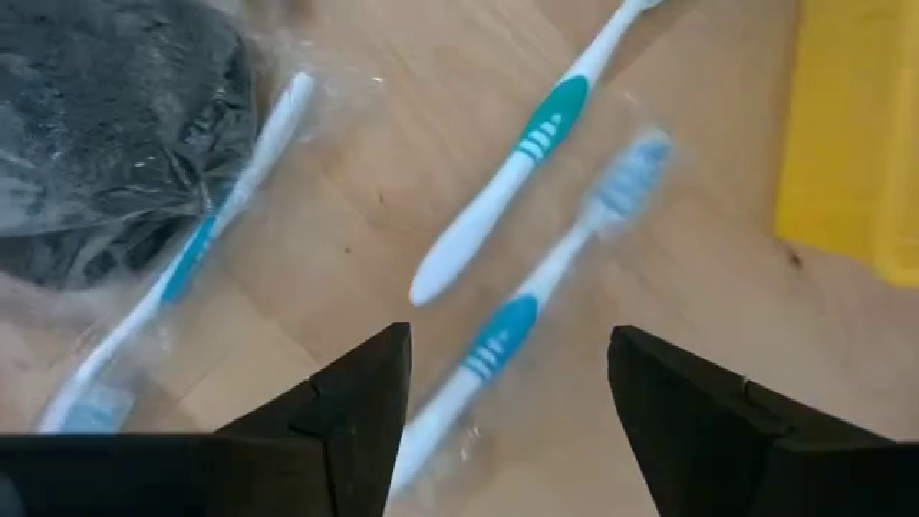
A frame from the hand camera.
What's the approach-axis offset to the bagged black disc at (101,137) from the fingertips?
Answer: Moving straight along its axis, the tool tip reaches the level of the bagged black disc at (101,137) after 3.6 centimeters.
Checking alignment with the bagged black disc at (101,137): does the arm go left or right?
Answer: To center on the bagged black disc at (101,137), the arm must translate left.
